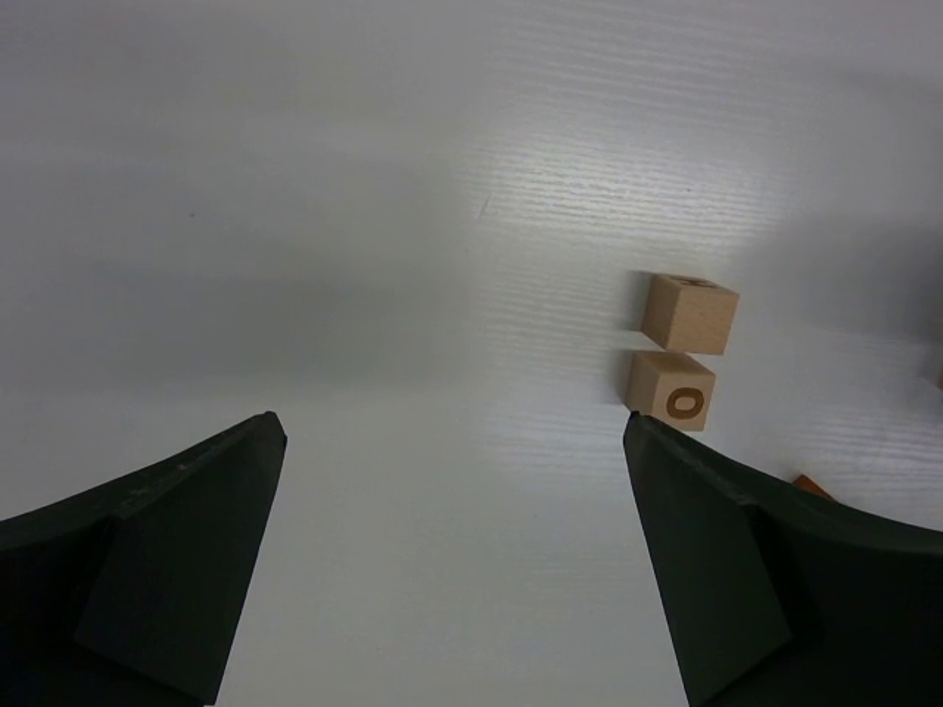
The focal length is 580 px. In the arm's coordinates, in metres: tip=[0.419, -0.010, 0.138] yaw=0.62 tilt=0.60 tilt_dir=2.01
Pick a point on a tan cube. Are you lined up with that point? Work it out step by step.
Tan cube: pixel (688, 310)
Spot straight below the gripper: (427, 319)
Gap right in the picture ≈ 0.115 m
Gap up in the picture ≈ 0.006 m
Picture right, in the arm's axes = (cos(yaw), sin(yaw)) = (cos(0.62), sin(0.62)) = (0.814, 0.581)
Picture up, in the arm's axes = (-sin(yaw), cos(yaw)) = (-0.581, 0.814)
Move = gap right × picture right + gap up × picture up = 0.115 × (0.814, 0.581) + 0.006 × (-0.581, 0.814) = (0.090, 0.072) m
Goal = tip + move = (0.419, -0.010) + (0.090, 0.072) = (0.509, 0.062) m
Distance to move = √(0.090² + 0.072²) = 0.115 m
Lined up (within 0.02 m)? 0.115 ≥ 0.02, so no
